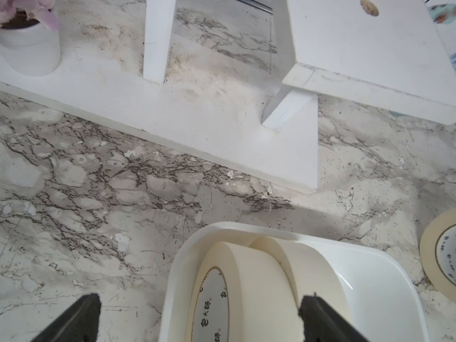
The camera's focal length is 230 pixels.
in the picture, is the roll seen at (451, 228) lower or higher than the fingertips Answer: Higher.
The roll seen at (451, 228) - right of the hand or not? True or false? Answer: True.
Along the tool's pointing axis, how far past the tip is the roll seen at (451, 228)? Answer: 0.176 m.
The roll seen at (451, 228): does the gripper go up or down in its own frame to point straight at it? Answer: Down.
